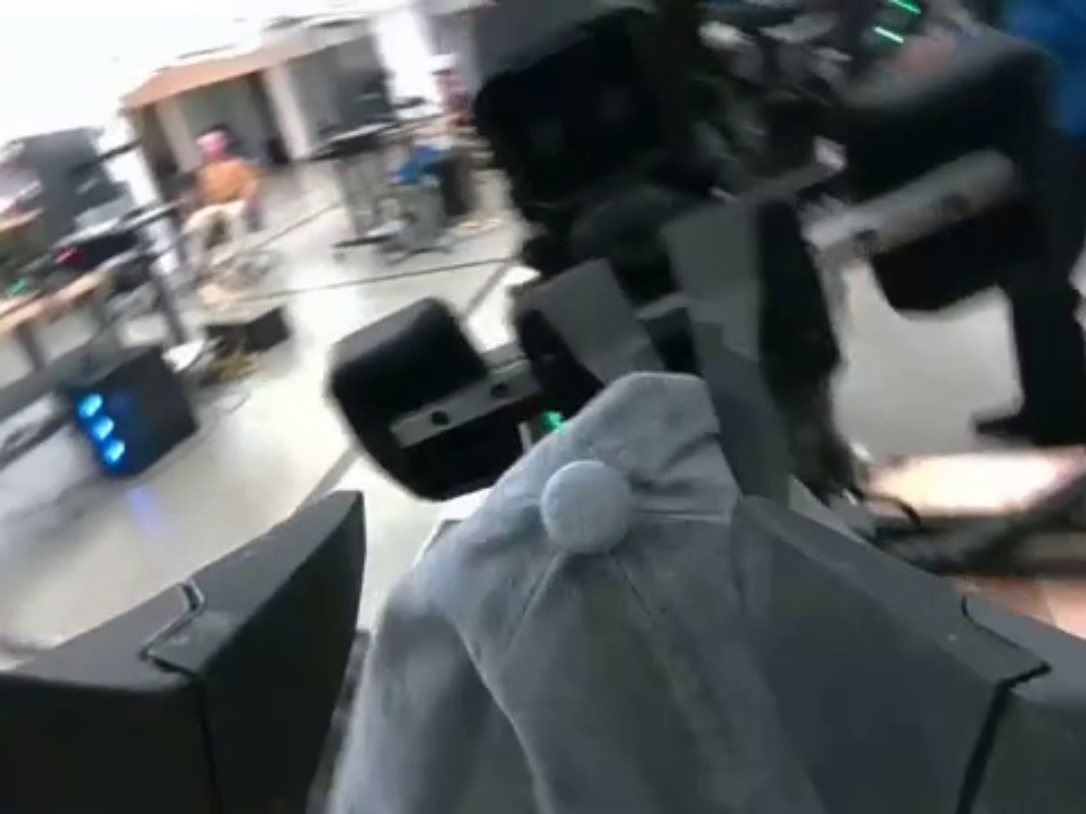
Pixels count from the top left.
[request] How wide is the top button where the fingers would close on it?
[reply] 0.6 inches.
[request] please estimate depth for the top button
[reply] 5.1 inches.
